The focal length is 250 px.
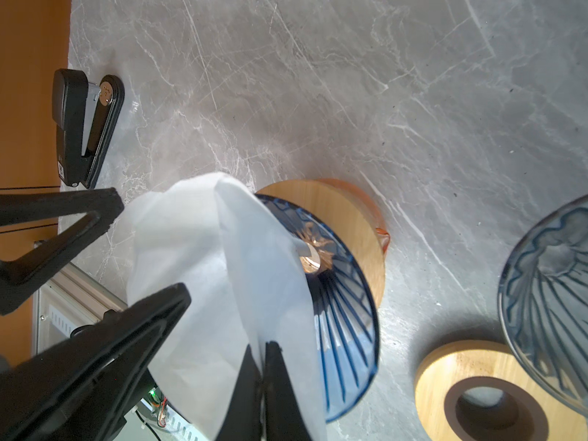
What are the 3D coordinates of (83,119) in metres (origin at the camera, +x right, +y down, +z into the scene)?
(-0.266, -0.119, 0.283)

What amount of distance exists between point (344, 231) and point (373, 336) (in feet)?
0.20

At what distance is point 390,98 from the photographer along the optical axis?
213mm

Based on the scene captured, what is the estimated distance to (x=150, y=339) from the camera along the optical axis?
9.0 centimetres

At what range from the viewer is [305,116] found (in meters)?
0.23

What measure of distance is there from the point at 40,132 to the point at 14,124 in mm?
32

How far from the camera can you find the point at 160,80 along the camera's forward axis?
0.915 ft

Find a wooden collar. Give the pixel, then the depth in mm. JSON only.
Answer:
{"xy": [339, 206], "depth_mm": 140}

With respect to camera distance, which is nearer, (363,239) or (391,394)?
(363,239)

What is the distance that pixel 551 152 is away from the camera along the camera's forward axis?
191 mm

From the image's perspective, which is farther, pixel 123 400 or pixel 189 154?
pixel 189 154

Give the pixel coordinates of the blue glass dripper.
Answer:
(343, 324)

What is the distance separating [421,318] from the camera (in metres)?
0.23

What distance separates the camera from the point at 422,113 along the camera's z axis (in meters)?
0.21

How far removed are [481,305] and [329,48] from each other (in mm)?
238

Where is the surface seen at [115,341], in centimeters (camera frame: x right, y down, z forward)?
(-5.6, 3.5, 7.2)

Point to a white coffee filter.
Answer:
[198, 259]

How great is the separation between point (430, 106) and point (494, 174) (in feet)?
0.22

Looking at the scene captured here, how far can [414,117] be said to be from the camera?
0.690 feet

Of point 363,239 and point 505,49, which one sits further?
point 505,49
